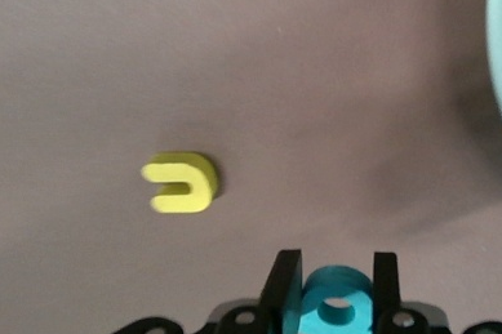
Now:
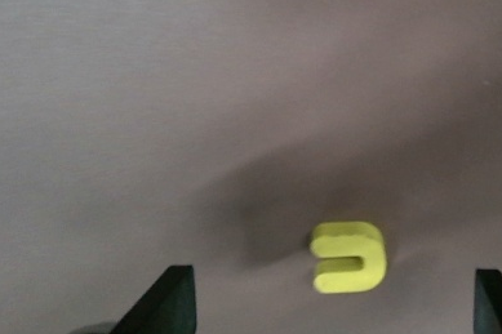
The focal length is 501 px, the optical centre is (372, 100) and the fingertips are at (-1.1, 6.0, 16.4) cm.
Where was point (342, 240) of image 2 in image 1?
[169, 167]
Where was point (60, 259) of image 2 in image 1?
out of view
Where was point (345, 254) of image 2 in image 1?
[174, 179]
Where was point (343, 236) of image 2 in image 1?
[170, 164]
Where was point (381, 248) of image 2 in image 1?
[204, 176]
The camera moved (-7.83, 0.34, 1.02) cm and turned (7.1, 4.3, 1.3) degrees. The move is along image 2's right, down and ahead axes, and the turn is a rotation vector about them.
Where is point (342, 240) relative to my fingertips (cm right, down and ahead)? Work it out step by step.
Same point in image 1: (169, 167)
Lens distortion: small
With the camera's turn undone = (169, 167) rotated by (-7.1, -4.3, -1.3) degrees = (120, 241)
Shift in x = 120 - 342 = -222 px
Pixels from centre = 120 - 372 = -252 px
Depth = (focal length × move right - pixels from centre × move ahead) / shift = (501 × (-7.83) - (-252) × 1.02) / (-222) = (-3922.83 - (-257.04)) / (-222) = -3665.79 / (-222) = 16.5 cm
Right of the camera = (x - centre x) × depth / focal length = (342 - 372) × 16.5 / 501 = -1.0 cm
Down from the camera = (y - centre y) × depth / focal length = (240 - 100) × 16.5 / 501 = 4.6 cm
From the fingertips = (right, down, depth) - fingertips = (-1.0, 4.6, 16.5) - (-1.1, 6.0, 16.4) = (0.1, -1.4, 0.1) cm
Between the fingers? maybe
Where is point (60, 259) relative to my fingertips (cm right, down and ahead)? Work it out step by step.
Same point in image 1: out of view, so can't triangulate
Depth ≈ 17.1 cm
Right of the camera ≈ -10.8 cm
Down from the camera ≈ 5.5 cm
From the fingertips = (right, down, depth) - fingertips = (-10.8, 5.5, 17.1) - (-1.1, 6.0, 16.4) = (-9.7, -0.5, 0.7) cm
Between the fingers? no
